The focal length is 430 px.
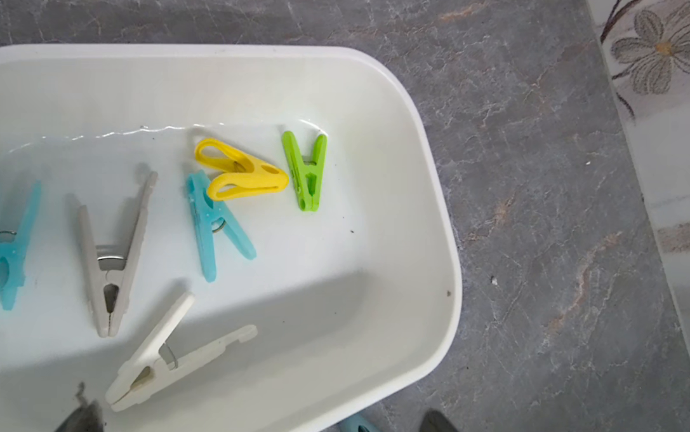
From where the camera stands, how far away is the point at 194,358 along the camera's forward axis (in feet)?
0.687

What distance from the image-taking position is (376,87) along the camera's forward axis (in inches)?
9.75

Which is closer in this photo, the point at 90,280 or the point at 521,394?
the point at 90,280

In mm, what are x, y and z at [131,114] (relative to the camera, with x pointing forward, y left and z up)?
(197, 108, 48)

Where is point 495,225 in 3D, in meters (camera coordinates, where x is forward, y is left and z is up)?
(0.388, -0.119, -0.006)

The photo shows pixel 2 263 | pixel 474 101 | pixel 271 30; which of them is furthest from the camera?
pixel 474 101

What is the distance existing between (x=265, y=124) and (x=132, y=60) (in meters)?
0.108

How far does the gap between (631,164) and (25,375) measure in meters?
0.606

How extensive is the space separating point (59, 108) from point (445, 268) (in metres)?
0.211

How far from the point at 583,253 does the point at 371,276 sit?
264mm

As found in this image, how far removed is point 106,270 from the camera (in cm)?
18.3

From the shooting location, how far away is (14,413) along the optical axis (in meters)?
0.162

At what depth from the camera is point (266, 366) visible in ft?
0.778

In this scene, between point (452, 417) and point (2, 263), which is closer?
point (2, 263)

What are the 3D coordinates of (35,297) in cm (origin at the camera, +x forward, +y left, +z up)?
(17.3, 14.2, -3.6)

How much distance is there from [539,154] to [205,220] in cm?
34.6

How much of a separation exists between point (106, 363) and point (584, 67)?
1.815 ft

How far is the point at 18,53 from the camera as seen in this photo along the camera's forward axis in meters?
0.131

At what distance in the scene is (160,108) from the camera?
20.3 cm

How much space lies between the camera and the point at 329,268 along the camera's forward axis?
27.6cm

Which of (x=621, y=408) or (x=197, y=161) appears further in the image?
(x=621, y=408)

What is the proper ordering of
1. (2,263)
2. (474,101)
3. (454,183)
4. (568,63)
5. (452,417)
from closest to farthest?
(2,263)
(452,417)
(454,183)
(474,101)
(568,63)

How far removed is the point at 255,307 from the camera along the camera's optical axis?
0.791 ft
